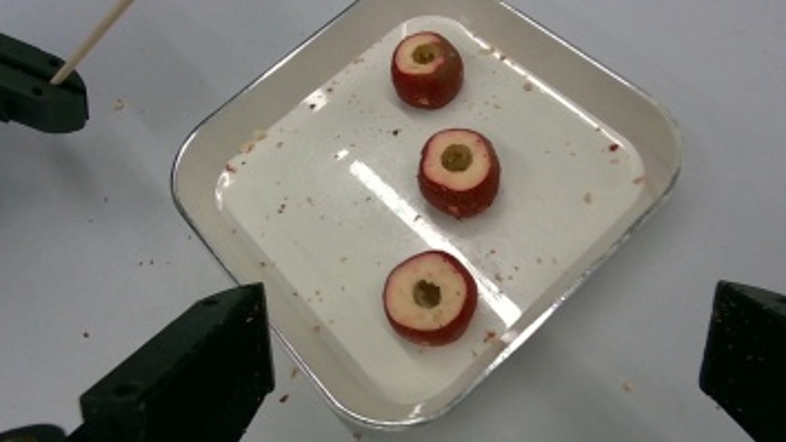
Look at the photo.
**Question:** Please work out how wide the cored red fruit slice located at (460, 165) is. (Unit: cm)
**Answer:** Approximately 2.7 cm

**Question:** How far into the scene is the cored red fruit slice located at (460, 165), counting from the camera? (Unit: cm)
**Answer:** Approximately 17.1 cm

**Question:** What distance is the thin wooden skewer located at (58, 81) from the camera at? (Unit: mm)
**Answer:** Approximately 164 mm

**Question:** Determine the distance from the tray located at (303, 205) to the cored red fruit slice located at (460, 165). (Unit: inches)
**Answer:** Approximately 2.6 in

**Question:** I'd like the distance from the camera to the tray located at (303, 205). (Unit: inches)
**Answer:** Approximately 7.6 in

